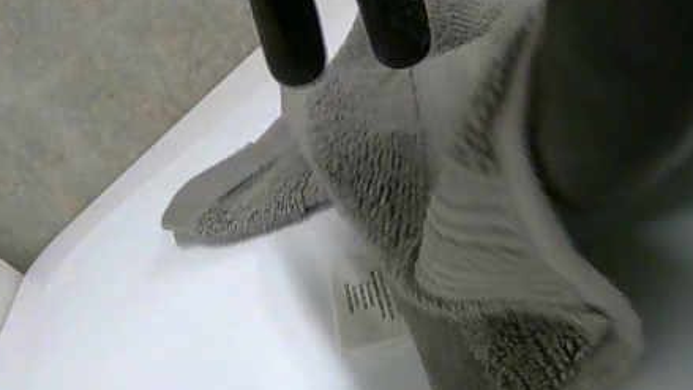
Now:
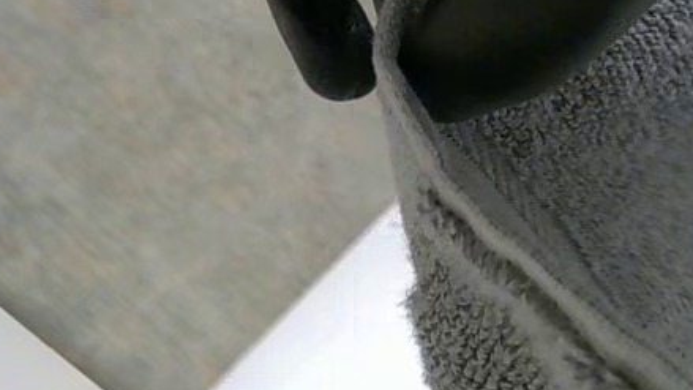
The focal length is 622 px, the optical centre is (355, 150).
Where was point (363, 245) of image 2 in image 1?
[247, 63]
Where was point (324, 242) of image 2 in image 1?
[204, 60]
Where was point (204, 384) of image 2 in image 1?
[65, 214]
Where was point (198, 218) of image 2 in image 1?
[47, 21]
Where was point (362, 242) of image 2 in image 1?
[247, 61]
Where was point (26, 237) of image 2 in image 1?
out of view
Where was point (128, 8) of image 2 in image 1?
out of view
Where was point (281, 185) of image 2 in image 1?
out of view
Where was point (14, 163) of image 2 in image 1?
out of view
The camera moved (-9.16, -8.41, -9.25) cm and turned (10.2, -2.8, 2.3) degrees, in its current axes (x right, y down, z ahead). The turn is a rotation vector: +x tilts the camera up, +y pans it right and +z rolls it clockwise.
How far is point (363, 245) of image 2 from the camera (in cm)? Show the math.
In image 1: (247, 63)
Lens distortion: small
With the camera's turn undone = (247, 63) rotated by (-10.2, 2.8, -2.3) degrees = (278, 178)
Shift in x = 278 − 363 = -85 px
Pixels from centre = 278 − 355 = -77 px
Depth = (focal length × move right − pixels from centre × move ahead) / shift = (622 × (-9.16) − (-77) × (-9.25)) / (-85) = (-5697.52 − 712.25) / (-85) = -6409.77 / (-85) = 75.4 cm
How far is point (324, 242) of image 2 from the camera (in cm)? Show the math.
In image 1: (204, 60)
Lens distortion: small
With the camera's turn undone = (204, 60) rotated by (-10.2, 2.8, -2.3) degrees = (236, 177)
Shift in x = 236 − 324 = -88 px
Pixels from centre = 236 − 355 = -119 px
Depth = (focal length × move right − pixels from centre × move ahead) / shift = (622 × (-9.16) − (-119) × (-9.25)) / (-88) = (-5697.52 − 1100.75) / (-88) = -6798.27 / (-88) = 77.3 cm
